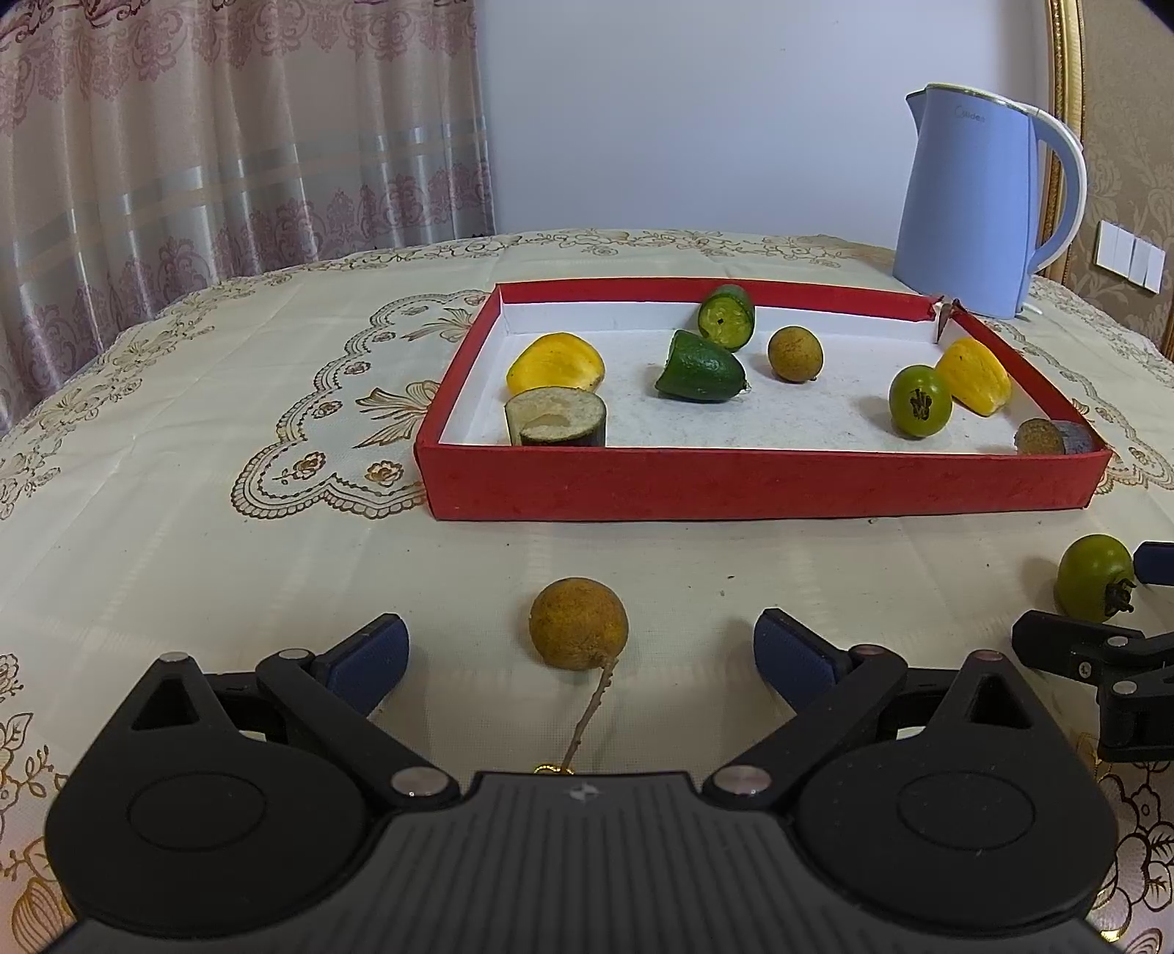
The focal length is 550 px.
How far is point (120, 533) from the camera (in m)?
0.20
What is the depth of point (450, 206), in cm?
118.6
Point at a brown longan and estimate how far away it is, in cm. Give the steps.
Pixel: (579, 623)
Edges: (530, 635), (626, 612)
Apparent size = √((626 - 530)² + (635 - 612)²) = 99 px
Real size ≈ 2.6 cm
Depth = focal length · real size / apparent size = 550 · 2.6 / 99 = 14.4 cm
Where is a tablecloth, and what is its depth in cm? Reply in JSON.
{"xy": [219, 573], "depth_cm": 17.9}
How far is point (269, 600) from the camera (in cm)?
17.0
